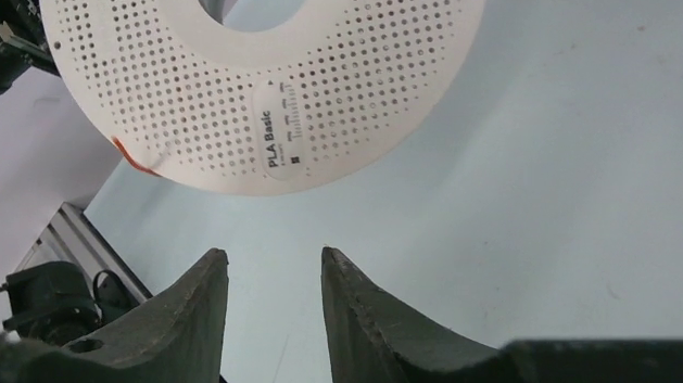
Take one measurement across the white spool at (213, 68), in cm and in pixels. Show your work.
Real size ≈ 17.7 cm
Edge pixels: (59, 68), (458, 68)
Size in pixels = 458 - 59 = 399 px
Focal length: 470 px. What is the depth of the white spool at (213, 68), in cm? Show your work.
Distance from the camera = focal length × real size / size in pixels = 470 × 17.7 / 399 = 20.8 cm
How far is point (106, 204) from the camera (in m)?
0.68
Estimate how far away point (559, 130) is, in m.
0.38
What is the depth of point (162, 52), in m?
0.21
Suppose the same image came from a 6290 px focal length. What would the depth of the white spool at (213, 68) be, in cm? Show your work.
Distance from the camera = focal length × real size / size in pixels = 6290 × 17.7 / 399 = 279.0 cm
